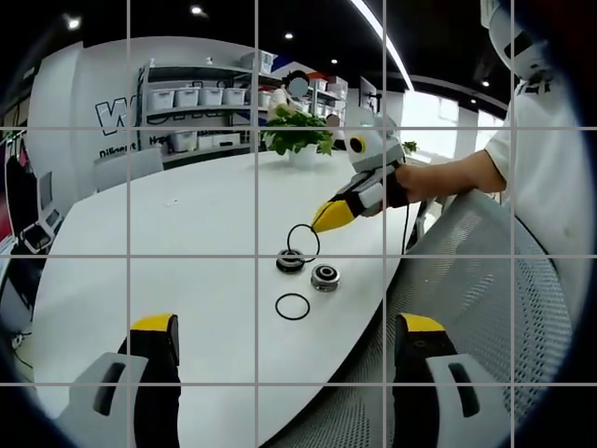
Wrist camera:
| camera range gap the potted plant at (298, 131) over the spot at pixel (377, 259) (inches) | 20.2 |
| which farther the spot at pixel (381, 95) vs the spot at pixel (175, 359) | spot at pixel (381, 95) |
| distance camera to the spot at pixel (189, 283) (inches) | 10.2 |
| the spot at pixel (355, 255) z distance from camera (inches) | 13.6 |
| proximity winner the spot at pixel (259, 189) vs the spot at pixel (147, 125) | spot at pixel (259, 189) |
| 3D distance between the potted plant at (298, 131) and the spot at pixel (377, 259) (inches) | 29.0 |
